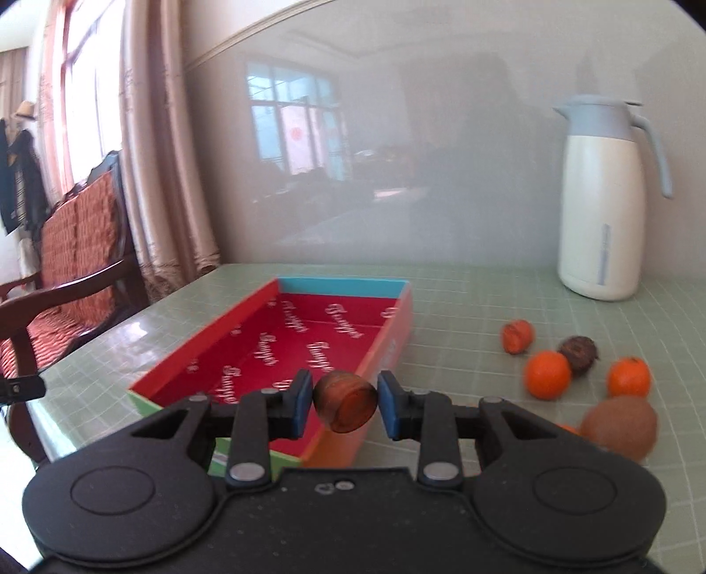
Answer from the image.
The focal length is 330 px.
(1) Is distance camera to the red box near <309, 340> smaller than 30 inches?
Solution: yes
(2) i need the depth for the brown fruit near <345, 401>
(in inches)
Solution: 4.6 inches
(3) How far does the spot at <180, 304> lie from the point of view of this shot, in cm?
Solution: 51.1 centimeters
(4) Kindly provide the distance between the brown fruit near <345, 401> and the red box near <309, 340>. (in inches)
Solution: 9.5 inches
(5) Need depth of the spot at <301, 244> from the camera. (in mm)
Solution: 658 millimeters
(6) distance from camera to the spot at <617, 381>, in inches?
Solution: 7.1 inches
